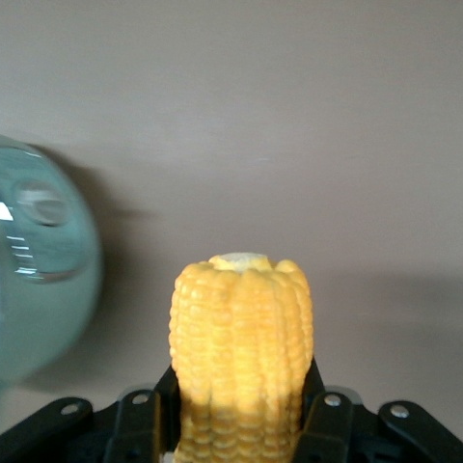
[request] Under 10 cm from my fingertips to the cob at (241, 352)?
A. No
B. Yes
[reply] B
